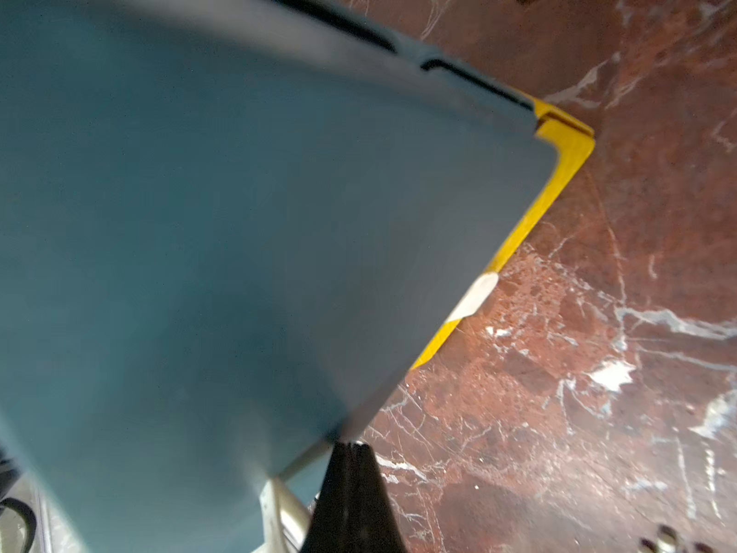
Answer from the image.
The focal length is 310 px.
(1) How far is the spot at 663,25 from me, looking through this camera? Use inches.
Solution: 6.0 inches
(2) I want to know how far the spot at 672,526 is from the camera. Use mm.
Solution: 173 millimetres
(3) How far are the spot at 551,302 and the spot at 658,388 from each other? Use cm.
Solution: 6.2 centimetres
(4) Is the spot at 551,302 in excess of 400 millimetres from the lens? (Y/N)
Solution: N
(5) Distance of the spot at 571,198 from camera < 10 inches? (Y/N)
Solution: Y
